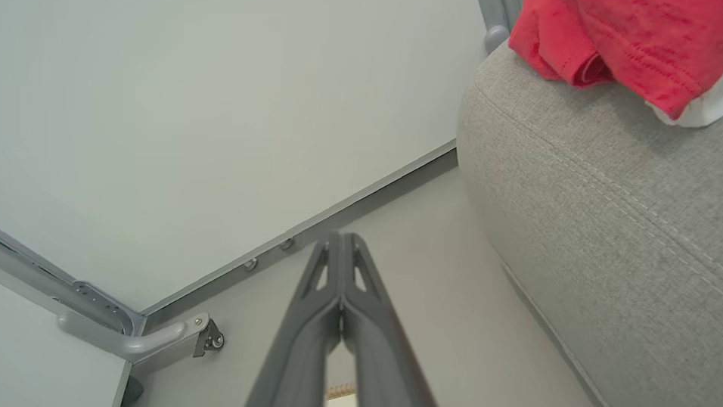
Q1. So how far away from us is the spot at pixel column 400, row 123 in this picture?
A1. 27.5 in

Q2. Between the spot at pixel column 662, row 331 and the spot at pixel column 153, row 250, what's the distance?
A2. 32.1 in

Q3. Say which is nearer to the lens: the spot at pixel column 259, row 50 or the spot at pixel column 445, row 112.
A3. The spot at pixel column 259, row 50

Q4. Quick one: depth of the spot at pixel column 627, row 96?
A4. 9.6 in

